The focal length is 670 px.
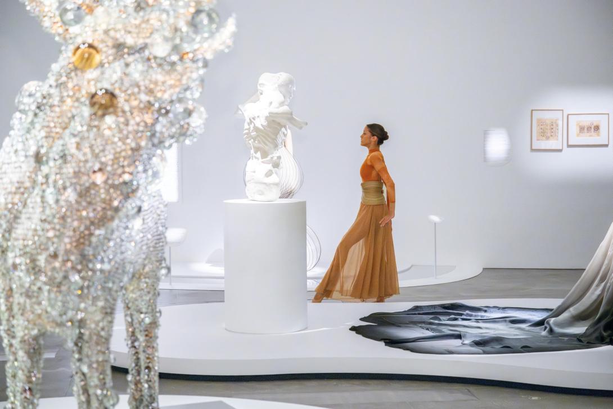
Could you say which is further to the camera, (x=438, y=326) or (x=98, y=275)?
(x=438, y=326)

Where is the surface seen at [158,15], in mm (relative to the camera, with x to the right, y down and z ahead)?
(-309, -394, 1401)

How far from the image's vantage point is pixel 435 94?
931 centimetres

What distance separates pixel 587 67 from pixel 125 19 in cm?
890

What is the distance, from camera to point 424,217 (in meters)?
9.40

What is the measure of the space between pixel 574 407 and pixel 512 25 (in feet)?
22.9

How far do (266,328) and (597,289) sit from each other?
2.19 meters

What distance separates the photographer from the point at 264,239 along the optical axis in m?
4.32

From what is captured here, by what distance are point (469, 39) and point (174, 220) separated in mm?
4840

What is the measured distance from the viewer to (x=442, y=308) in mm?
5266

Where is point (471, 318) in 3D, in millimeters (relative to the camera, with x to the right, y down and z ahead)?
(1181, 817, 4812)

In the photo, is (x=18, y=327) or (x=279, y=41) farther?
(x=279, y=41)

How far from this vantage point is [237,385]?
3684mm

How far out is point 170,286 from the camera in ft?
24.8

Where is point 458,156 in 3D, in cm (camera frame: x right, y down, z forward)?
(211, -66, 931)

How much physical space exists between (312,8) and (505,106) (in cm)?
299

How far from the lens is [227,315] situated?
4496 mm

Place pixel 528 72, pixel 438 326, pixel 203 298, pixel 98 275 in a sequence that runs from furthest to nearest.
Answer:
pixel 528 72, pixel 203 298, pixel 438 326, pixel 98 275

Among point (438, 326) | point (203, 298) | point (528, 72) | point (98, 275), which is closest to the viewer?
point (98, 275)

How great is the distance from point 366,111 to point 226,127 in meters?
2.00

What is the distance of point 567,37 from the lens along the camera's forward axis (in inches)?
359

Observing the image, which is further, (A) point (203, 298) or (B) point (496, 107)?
(B) point (496, 107)

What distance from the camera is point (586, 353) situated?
376cm
